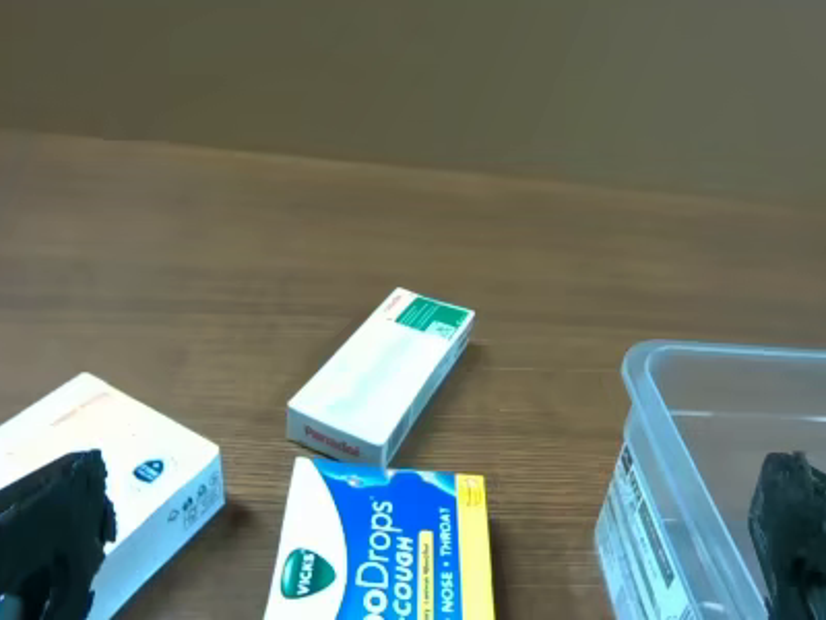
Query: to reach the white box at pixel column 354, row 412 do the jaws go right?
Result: no
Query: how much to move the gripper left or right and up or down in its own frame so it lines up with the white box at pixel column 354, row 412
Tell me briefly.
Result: You'd move 1.4 inches left and 5.1 inches down.
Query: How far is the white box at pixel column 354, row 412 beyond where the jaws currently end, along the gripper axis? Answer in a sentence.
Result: The along-axis distance from the fingertips to the white box at pixel column 354, row 412 works out to 6.7 inches.
